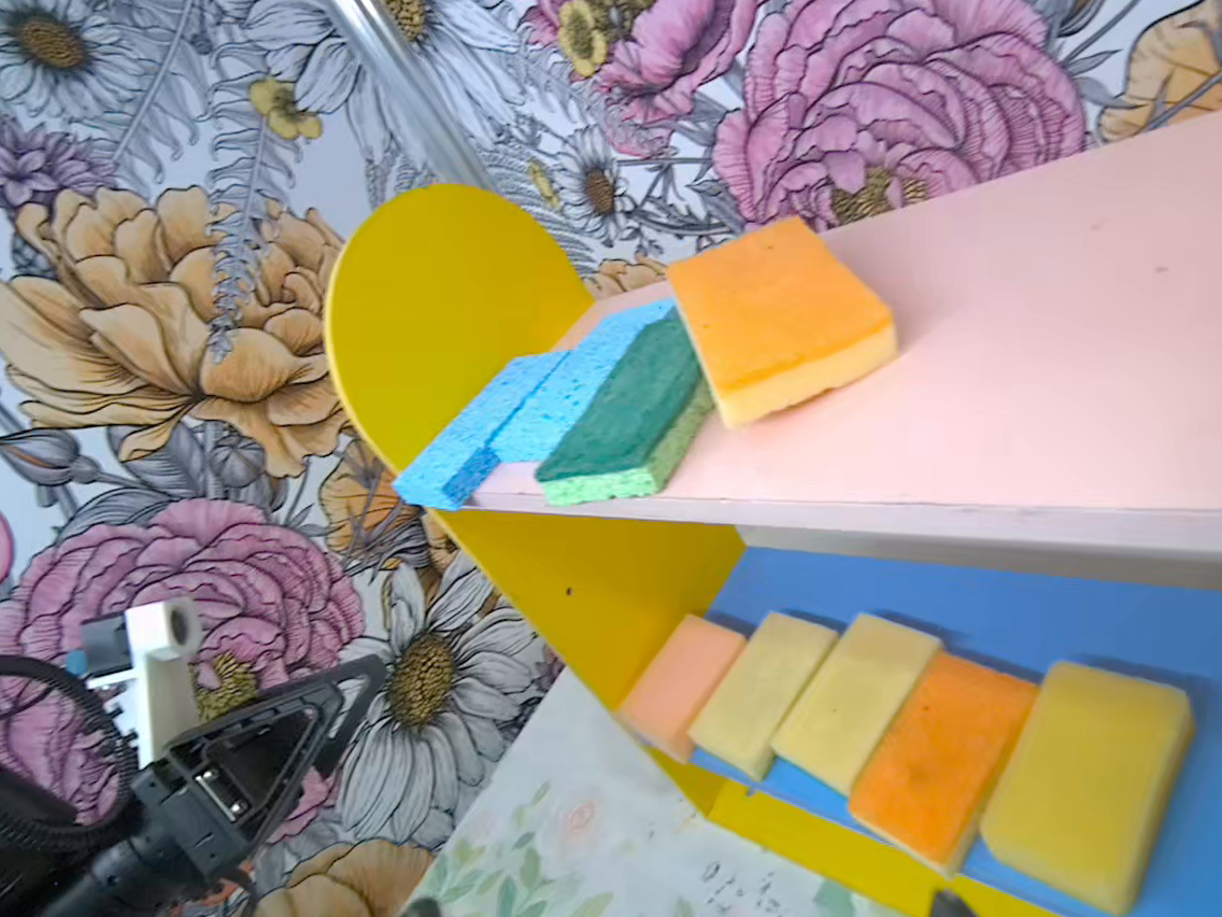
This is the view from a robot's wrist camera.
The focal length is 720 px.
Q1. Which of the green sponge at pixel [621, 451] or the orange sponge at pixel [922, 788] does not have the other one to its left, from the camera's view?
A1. The green sponge

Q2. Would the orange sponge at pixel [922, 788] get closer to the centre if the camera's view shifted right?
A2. Yes

